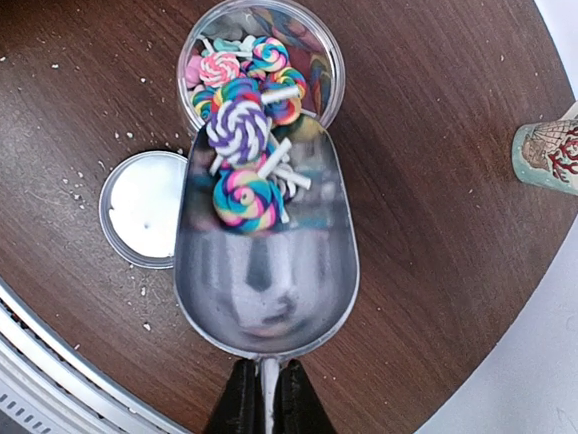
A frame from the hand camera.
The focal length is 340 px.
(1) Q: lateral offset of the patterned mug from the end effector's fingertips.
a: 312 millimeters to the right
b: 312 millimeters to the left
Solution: a
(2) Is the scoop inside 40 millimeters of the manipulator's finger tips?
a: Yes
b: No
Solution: a
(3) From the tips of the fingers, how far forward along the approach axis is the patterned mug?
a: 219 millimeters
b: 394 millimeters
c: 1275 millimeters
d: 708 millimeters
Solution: a
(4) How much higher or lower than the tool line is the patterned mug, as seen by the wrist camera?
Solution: 19 millimeters up.
